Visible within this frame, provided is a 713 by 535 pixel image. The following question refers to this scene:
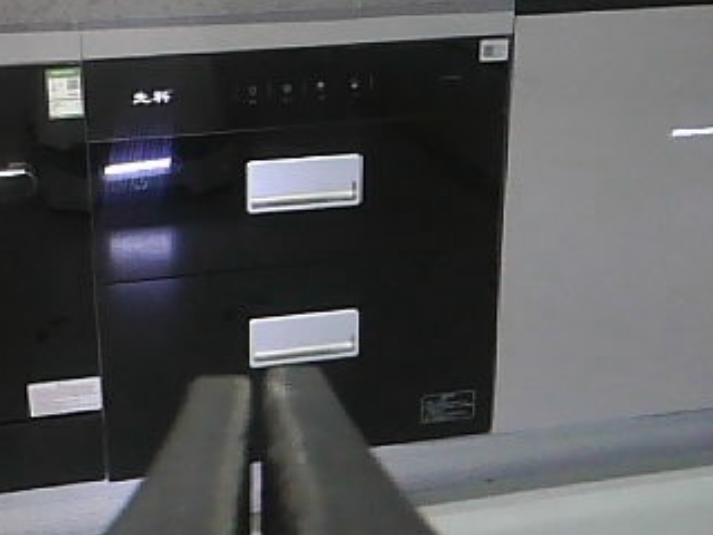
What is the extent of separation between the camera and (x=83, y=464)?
5.160 ft

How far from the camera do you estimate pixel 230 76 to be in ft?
4.620

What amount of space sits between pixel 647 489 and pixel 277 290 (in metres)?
0.700

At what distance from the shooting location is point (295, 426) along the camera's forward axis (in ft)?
0.336

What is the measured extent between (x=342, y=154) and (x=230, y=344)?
31.3 centimetres

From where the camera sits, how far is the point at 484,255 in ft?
5.332

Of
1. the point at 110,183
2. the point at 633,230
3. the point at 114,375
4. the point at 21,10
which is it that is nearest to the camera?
the point at 21,10

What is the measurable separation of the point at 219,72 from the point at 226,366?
0.429 meters

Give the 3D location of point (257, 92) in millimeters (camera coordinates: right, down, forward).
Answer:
(-128, -229, 1427)

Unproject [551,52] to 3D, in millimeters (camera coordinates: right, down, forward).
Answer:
(266, -294, 1519)

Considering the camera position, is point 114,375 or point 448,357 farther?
point 448,357

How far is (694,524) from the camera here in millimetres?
1745

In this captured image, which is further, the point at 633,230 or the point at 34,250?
the point at 633,230

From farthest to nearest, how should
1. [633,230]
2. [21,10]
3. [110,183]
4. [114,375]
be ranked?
[633,230] > [114,375] > [110,183] > [21,10]

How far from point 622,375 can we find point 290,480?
1.740 m

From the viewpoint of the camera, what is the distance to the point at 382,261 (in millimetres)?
1580

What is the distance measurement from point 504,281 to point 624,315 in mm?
212

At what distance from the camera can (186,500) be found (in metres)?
0.089

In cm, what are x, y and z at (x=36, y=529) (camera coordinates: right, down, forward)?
(-46.1, 37.7, 160.1)

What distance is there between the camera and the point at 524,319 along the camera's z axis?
66.36 inches

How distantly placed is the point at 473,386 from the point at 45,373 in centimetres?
63.6

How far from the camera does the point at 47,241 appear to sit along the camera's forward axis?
1420 mm

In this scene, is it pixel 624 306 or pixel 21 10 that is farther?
pixel 624 306
